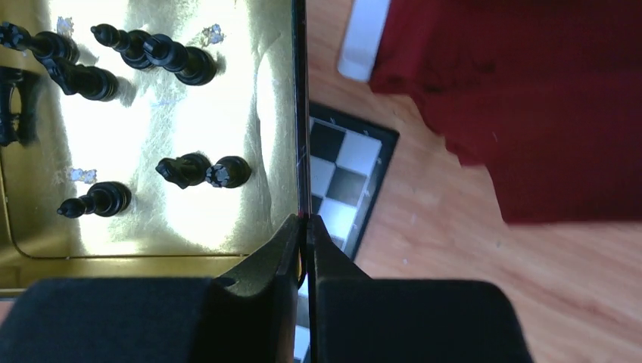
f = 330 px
Operator: camera to the surface at (475, 234) distance pls
Measure in meters.
Robot: 0.323 m
Operator: Does the surface at (410, 145) appear closer to the camera than the surface at (116, 248) in this picture? Answer yes or no.
Robot: no
Operator: From the camera's point of view, is the surface at (322, 259) or the surface at (221, 250) farther away?
Robot: the surface at (221, 250)
Operator: Does the surface at (169, 74) lie farther from the camera than the surface at (381, 174)? Answer yes or no.
Robot: no
